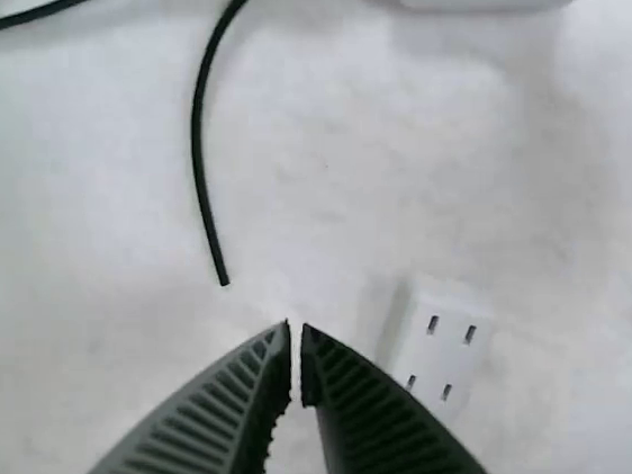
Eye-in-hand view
Which has the larger depth value, the point at (514, 131) or the point at (411, 440)?
a. the point at (411, 440) b. the point at (514, 131)
Answer: b.
How far from the camera would you say the point at (179, 227) is?
a. 8 centimetres b. 15 centimetres
Answer: b.
How far away does the point at (43, 91) sit from the point where this was shot?
a. 7 centimetres b. 13 centimetres c. 26 centimetres d. 50 centimetres
Answer: b.
what depth is the point at (172, 114) at
a. 25 centimetres b. 14 centimetres c. 7 centimetres
Answer: b.
In terms of depth, which comes first from the camera: the point at (171, 43) or the point at (414, 226)?
a. the point at (171, 43) b. the point at (414, 226)
Answer: a.
